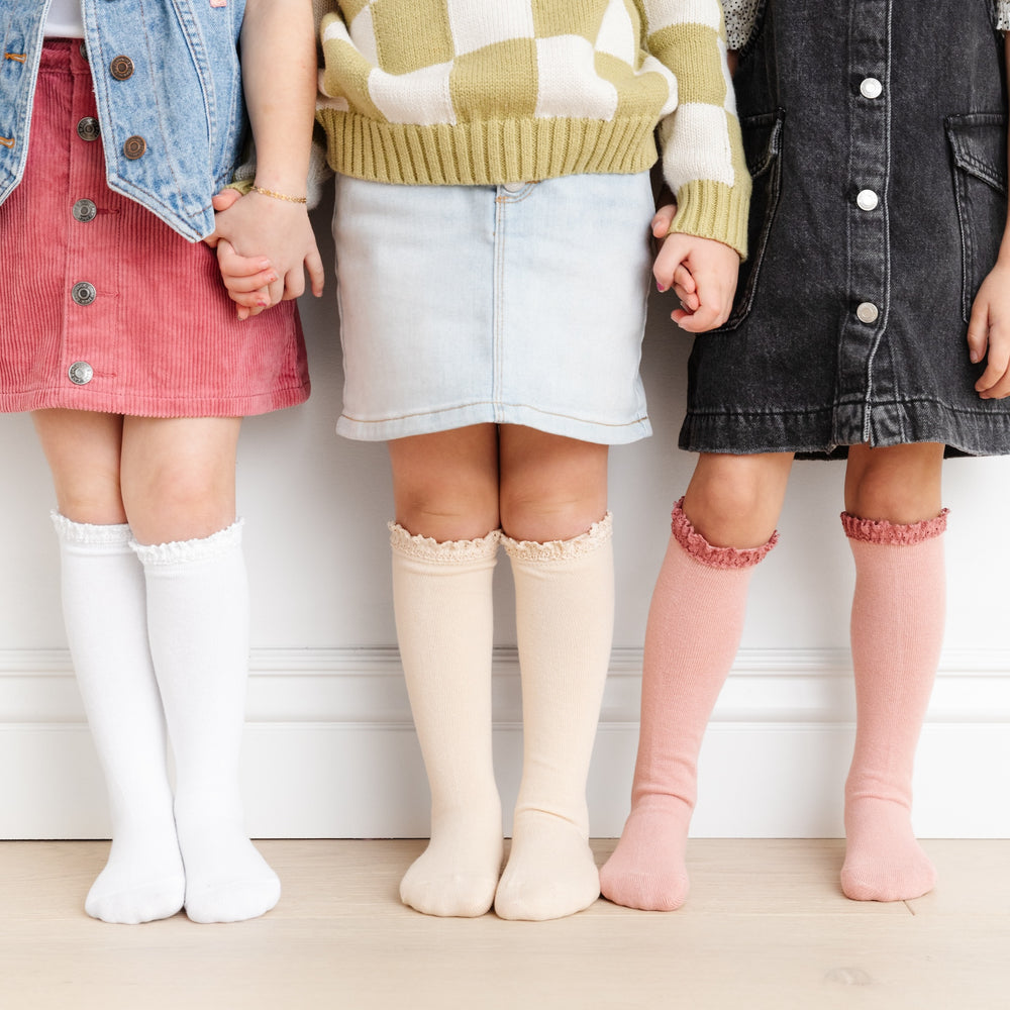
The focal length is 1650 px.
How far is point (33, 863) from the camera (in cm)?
131.9
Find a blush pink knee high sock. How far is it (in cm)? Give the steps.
Pixel: (679, 708)
Endpoints: (639, 905), (682, 499)
Apparent size = √((682 − 639)² + (905 − 499)²) = 408 px
Physical size ≈ 31.2 cm
Distance = focal length × physical size ÷ apparent size = 1650 × 31.2 ÷ 408 = 126.2 cm
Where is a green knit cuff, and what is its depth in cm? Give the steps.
Pixel: (714, 212)
Endpoints: (677, 198), (746, 223)
Apparent size = √((746 − 677)² + (223 − 198)²) = 73 px
Physical size ≈ 5.3 cm
Distance = focal length × physical size ÷ apparent size = 1650 × 5.3 ÷ 73 = 119.8 cm
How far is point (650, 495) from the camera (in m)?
1.376
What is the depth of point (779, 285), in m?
1.194
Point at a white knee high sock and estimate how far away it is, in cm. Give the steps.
Pixel: (122, 719)
Endpoints: (92, 525), (149, 919)
Apparent size = √((149 − 92)² + (919 − 525)²) = 398 px
Physical size ≈ 29.8 cm
Distance = focal length × physical size ÷ apparent size = 1650 × 29.8 ÷ 398 = 123.5 cm
